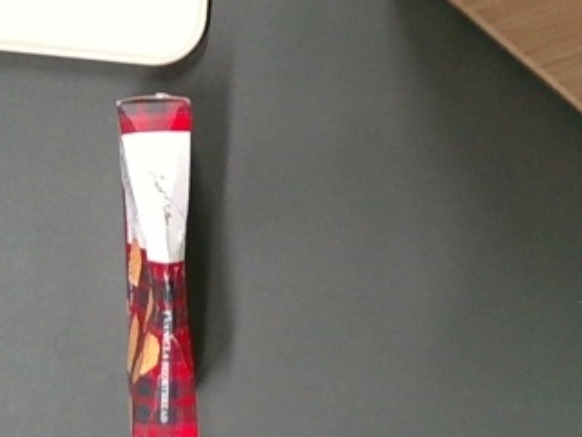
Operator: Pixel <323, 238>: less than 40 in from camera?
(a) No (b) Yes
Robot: (b) Yes
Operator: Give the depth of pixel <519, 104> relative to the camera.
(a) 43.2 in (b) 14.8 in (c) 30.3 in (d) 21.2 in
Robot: (d) 21.2 in
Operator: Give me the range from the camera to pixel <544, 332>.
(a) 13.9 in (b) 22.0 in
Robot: (b) 22.0 in
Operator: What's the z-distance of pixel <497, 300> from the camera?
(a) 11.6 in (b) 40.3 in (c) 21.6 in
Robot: (c) 21.6 in
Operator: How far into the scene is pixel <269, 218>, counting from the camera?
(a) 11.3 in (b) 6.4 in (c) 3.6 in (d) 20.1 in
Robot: (d) 20.1 in
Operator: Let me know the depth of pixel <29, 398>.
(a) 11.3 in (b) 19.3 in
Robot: (b) 19.3 in
